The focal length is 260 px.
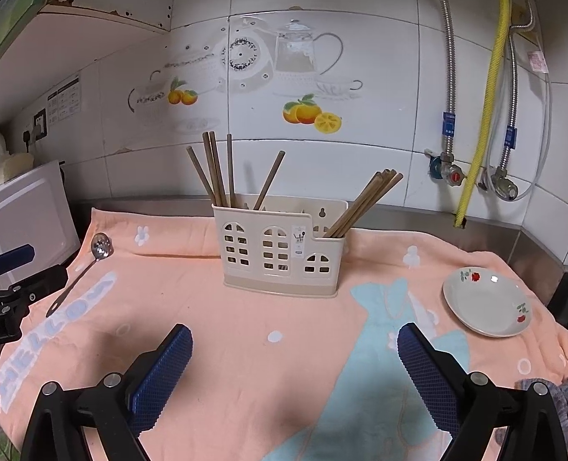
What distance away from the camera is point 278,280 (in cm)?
39.4

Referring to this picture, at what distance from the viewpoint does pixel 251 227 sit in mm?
361

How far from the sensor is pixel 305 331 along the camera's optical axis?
0.334 meters

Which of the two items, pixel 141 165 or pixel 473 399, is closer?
pixel 473 399

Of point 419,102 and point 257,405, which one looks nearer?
point 257,405

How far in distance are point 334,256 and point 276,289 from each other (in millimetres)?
107

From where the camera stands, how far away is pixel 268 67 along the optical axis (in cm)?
37.8

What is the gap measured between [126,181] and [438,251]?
0.682 m

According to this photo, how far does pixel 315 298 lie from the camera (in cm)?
39.7

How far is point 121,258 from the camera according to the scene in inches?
19.59

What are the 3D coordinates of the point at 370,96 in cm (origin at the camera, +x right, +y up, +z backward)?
(14.3, 23.1, -37.5)

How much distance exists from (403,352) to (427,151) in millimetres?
411

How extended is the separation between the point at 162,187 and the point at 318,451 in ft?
1.760

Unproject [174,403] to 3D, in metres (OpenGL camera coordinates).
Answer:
(-0.127, -0.191, -0.222)

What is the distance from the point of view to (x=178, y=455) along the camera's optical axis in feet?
0.542

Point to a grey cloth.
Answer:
[561, 401]

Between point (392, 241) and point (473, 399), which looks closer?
point (473, 399)

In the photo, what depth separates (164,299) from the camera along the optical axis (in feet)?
1.263
